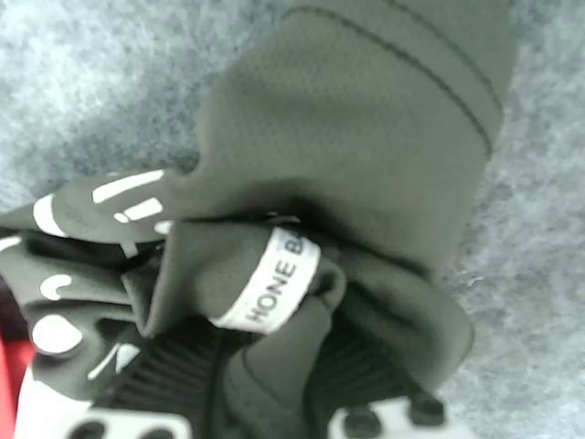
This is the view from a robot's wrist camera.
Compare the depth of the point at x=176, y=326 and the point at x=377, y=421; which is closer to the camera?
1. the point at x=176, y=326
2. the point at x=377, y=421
2. the point at x=377, y=421

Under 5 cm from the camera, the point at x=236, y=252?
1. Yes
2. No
2. No

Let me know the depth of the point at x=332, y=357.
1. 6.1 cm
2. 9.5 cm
2. 9.5 cm

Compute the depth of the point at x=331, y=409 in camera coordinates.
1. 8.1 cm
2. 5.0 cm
1. 8.1 cm

